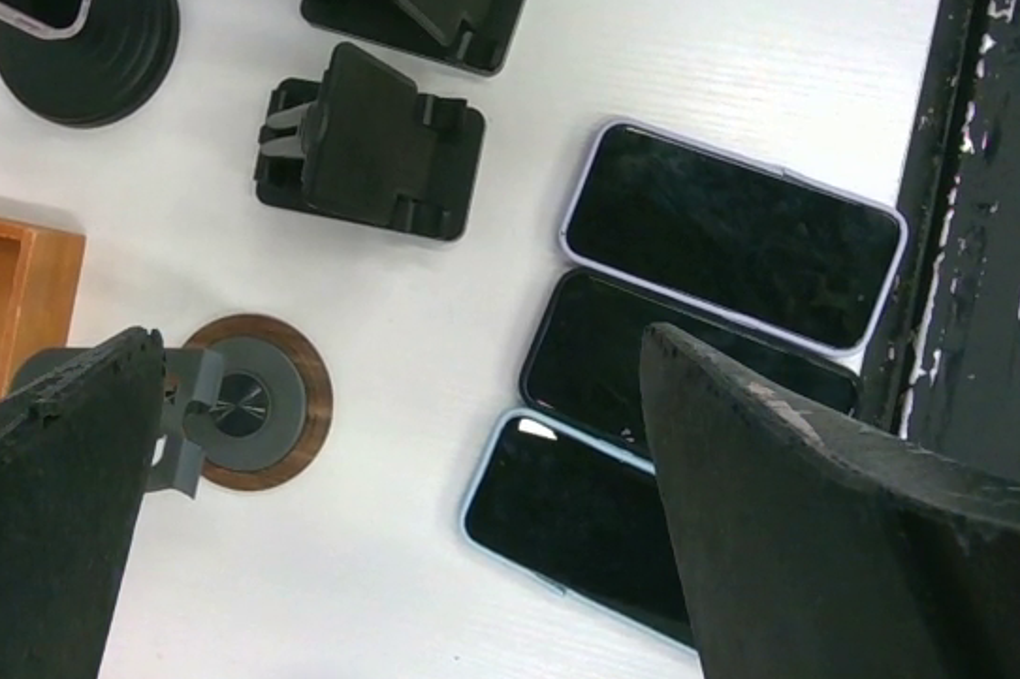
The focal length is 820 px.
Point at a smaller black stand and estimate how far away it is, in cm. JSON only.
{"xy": [366, 143], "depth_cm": 35.0}
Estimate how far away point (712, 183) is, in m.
0.392
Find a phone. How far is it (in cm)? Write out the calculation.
Pixel: (753, 245)
Edge pixels: (580, 184), (886, 291)
Apparent span = √((886 - 580)² + (291 - 184)²) = 324 px
Real span ≈ 14.9 cm
Depth = focal length · real span / apparent span = 820 · 14.9 / 324 = 37.7 cm
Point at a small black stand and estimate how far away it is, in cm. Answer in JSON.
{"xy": [83, 78], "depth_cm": 45.3}
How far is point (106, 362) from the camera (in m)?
0.121
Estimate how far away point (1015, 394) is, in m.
0.370
